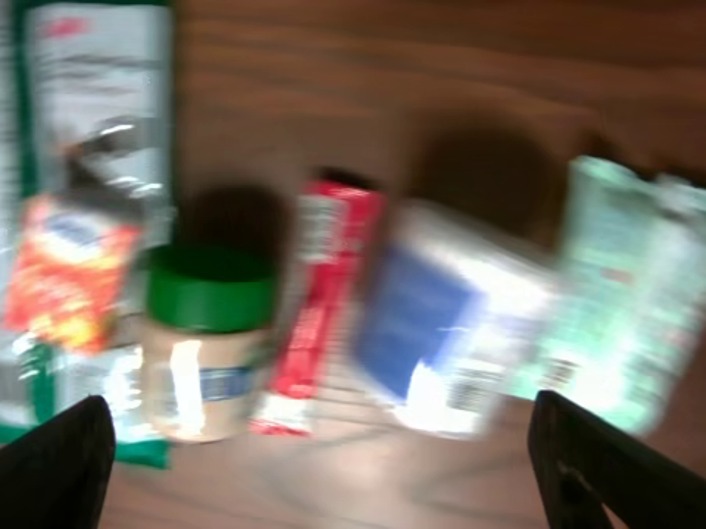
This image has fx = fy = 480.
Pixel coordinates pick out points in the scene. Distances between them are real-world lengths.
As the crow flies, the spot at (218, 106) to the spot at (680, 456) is 12.6 inches.
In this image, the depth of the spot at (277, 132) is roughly 9.6 inches.
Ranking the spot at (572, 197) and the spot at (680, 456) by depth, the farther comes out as the spot at (680, 456).
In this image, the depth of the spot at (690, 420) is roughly 11.0 inches.
